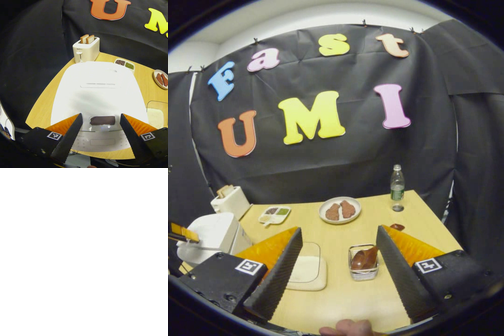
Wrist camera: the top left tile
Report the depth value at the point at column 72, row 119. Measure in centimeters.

Approximately 13.5 cm

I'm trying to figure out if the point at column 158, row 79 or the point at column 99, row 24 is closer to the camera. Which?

The point at column 158, row 79

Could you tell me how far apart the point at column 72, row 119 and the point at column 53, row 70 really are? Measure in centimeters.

Approximately 76.1 cm

